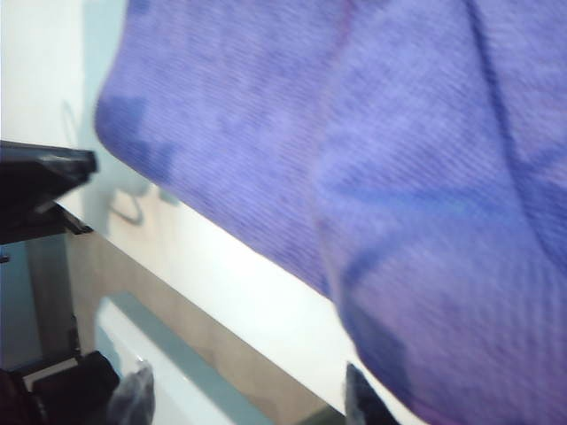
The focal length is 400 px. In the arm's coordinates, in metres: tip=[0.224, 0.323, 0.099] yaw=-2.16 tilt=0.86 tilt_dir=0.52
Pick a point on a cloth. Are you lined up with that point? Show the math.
Cloth: at (376, 142)
Where the gripper would land if it went straight down: (400, 295)
Gap right in the picture ≈ 0.000 m
Gap up in the picture ≈ 0.052 m
Picture right, in the arm's axes = (cos(yaw), sin(yaw)) = (cos(-2.16), sin(-2.16)) = (-0.556, -0.831)
Picture up, in the arm's axes = (-sin(yaw), cos(yaw)) = (0.831, -0.556)
Move = gap right · picture right + gap up · picture up = 0.000 · (-0.556, -0.831) + 0.052 · (0.831, -0.556) = (0.043, -0.029) m
New position = tip + move = (0.224, 0.323) + (0.043, -0.029) = (0.267, 0.294) m
Length of the move = √(0.043² + (-0.029)²) = 0.052 m
Lined up (within 0.02 m)? 0.052 ≥ 0.02, so no
